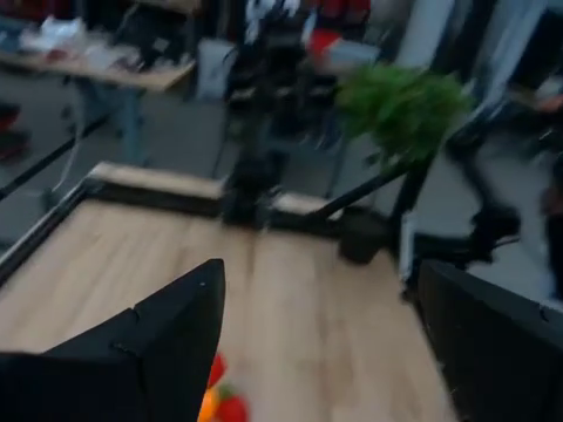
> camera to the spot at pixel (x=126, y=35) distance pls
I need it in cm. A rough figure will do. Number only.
251
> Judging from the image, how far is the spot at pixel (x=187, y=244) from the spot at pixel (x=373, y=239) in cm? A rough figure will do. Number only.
40
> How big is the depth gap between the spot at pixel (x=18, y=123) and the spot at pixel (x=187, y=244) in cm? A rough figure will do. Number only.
220
